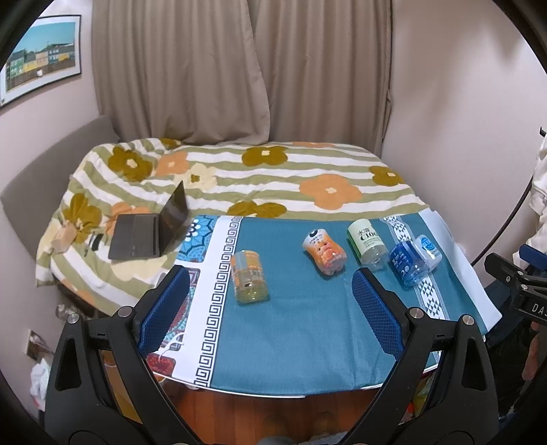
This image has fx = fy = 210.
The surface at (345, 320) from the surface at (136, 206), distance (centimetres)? 99 centimetres.
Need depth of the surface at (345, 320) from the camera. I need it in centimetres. 32 centimetres.
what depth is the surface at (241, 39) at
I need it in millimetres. 941 millimetres.
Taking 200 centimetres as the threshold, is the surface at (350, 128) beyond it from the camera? No.
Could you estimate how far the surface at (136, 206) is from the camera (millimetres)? 874 millimetres.
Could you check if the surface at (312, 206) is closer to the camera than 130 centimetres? Yes.
